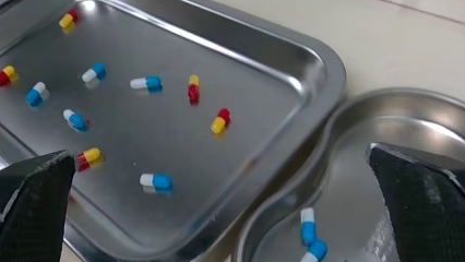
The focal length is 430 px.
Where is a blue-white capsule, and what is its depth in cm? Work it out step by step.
Pixel: (307, 214)
Opposite edges: (307, 207), (309, 244)
Span in pixels = sqrt((309 - 307)^2 + (244 - 207)^2) = 37 px
True span: about 2.0 cm
Depth = focal length * true span / span in pixels = 430 * 2.0 / 37 = 23.2 cm
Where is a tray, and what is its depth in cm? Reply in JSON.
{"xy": [277, 79], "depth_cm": 31.1}
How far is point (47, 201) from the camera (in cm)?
8.1
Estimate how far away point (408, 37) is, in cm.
31.3
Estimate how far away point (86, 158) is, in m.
0.290
